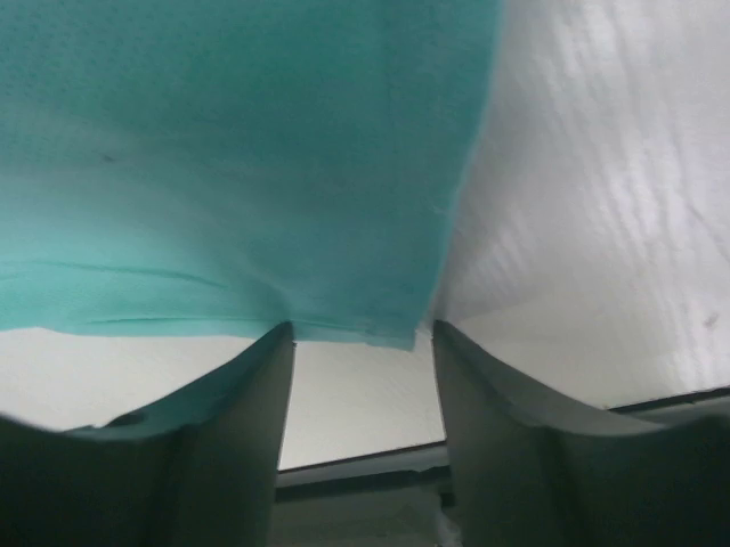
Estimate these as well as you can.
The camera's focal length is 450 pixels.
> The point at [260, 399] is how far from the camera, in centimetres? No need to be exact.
10 centimetres.
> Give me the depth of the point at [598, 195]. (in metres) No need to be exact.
It's roughly 0.11 metres from the lens.
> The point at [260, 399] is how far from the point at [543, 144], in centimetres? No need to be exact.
I'd say 9 centimetres.
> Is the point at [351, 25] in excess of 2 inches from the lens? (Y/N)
Y
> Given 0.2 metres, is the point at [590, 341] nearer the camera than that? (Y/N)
Y
